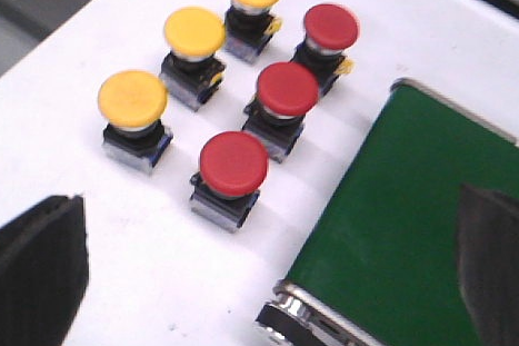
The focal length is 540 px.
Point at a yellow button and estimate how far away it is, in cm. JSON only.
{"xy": [132, 96], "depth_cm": 30.8}
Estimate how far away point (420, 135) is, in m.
0.331
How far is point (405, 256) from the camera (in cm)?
29.2
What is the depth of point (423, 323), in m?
0.276
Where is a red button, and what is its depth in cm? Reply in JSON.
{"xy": [233, 159], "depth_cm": 29.8}
